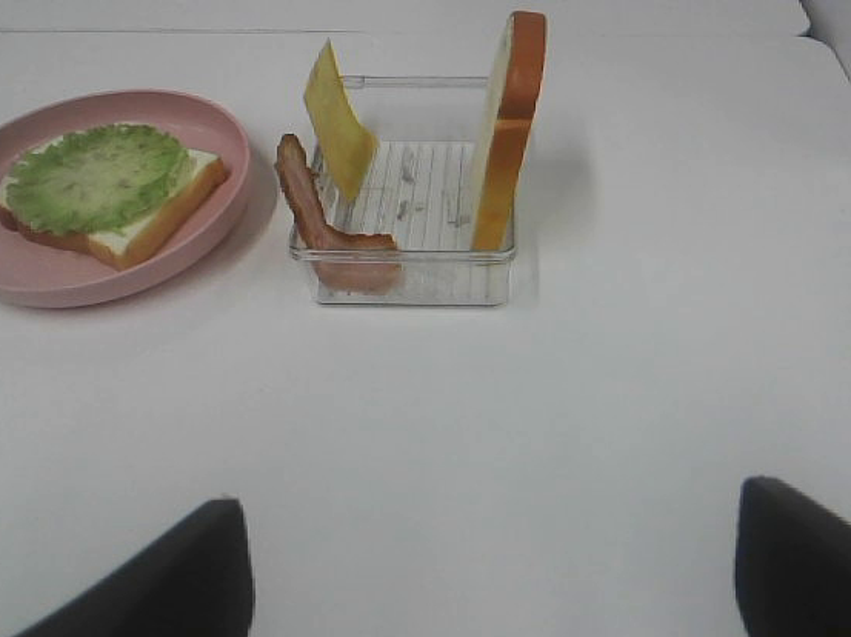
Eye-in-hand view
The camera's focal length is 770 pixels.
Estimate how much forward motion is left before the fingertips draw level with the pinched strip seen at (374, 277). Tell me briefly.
Something like 34.5 cm.
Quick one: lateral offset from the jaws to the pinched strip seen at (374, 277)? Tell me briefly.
Roughly 5.7 cm to the left.
